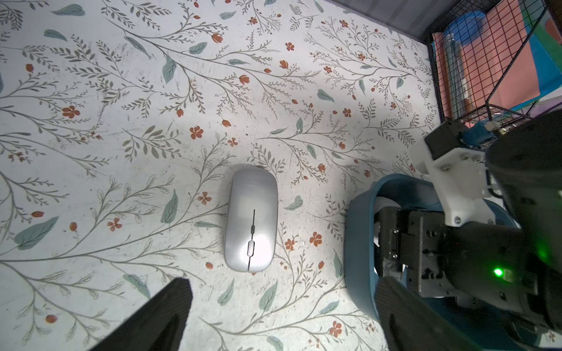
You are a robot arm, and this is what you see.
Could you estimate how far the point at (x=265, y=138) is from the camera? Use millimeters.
~273 mm
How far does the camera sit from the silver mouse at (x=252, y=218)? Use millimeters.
~212 mm
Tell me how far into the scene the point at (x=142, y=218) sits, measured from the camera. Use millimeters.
~206 mm
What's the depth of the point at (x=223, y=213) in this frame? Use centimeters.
~23 cm
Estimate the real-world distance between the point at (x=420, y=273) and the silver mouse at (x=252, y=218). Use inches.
~6 in
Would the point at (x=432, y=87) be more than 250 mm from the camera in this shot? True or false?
true
